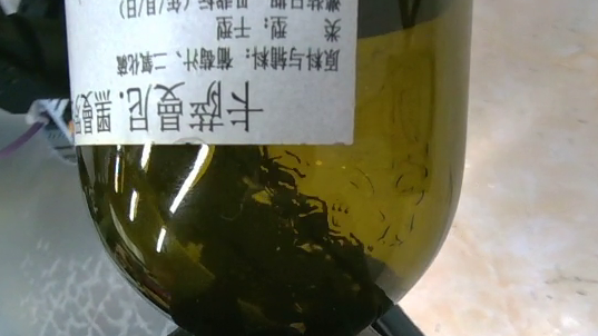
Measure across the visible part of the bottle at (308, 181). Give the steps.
True size ≈ 7.5 cm
Edges: (140, 290), (468, 79)
Apparent size = √((468 - 140)² + (290 - 79)²) = 390 px
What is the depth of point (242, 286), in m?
0.084
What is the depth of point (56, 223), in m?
0.501
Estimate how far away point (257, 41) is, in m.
0.073
